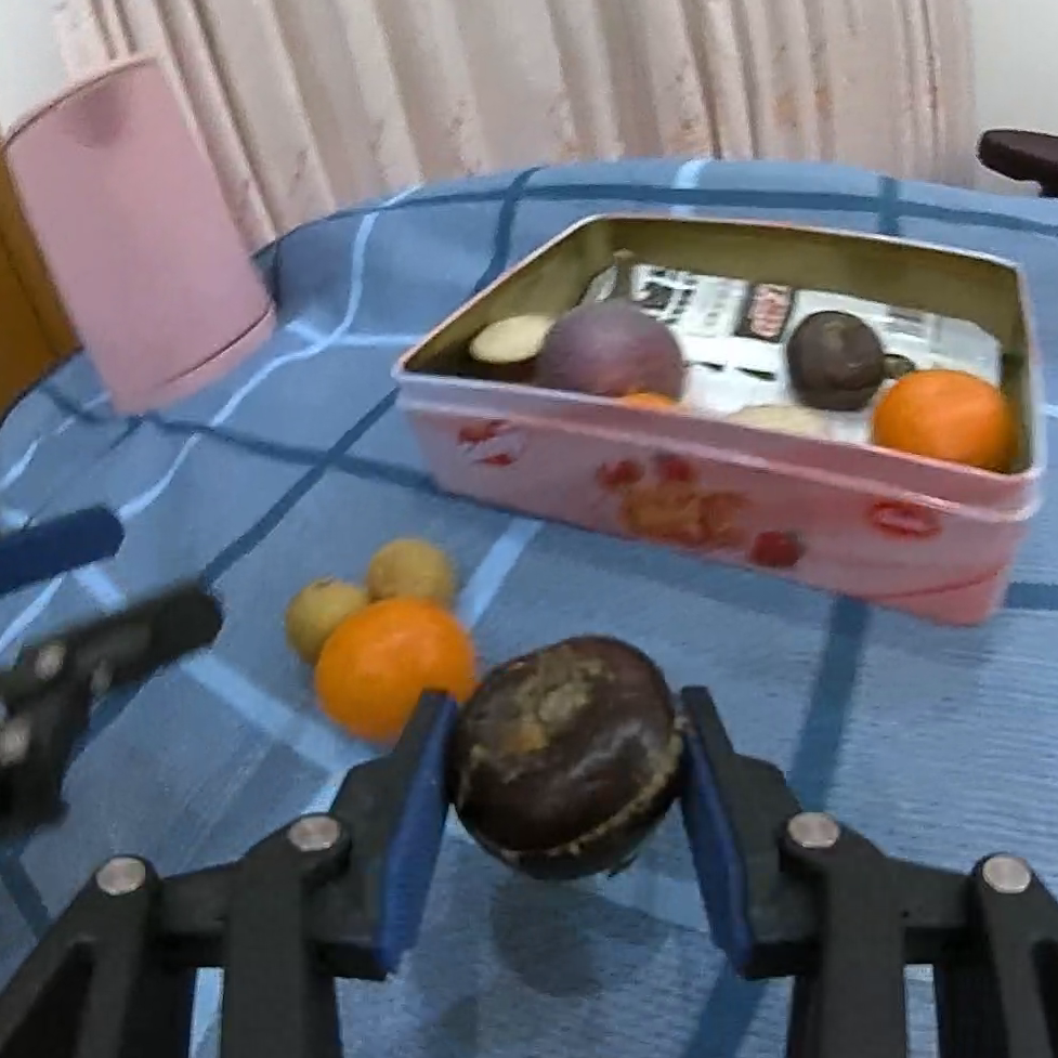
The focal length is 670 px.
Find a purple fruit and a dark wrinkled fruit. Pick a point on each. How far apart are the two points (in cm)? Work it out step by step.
Purple fruit: at (605, 348), depth ≈ 20.5 cm
Dark wrinkled fruit: at (563, 758), depth ≈ 9.6 cm
Offset across the image ≈ 9.5 cm
Depth offset = 20.5 − 9.6 = 10.9 cm
Total distance = √(offset across the image² + depth offset²) = √(9.5² + 10.9²) = 14.5 cm
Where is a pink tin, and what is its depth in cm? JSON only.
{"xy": [924, 538], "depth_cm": 14.4}
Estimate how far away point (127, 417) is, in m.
0.380
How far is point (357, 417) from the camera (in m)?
0.295
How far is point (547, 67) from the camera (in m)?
0.994
